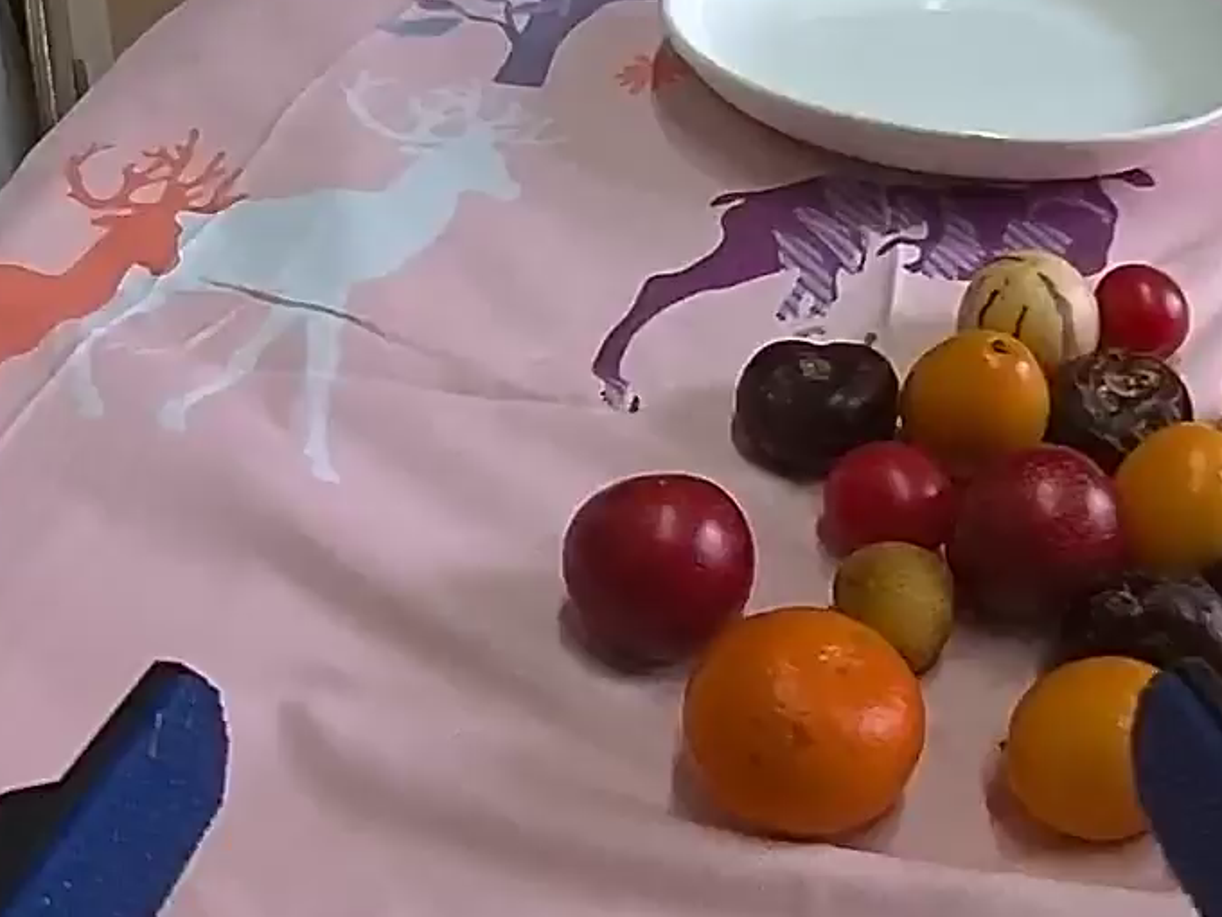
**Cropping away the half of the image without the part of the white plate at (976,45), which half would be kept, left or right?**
Right.

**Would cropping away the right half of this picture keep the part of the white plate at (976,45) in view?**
No.

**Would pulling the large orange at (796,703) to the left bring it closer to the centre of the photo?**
Yes.

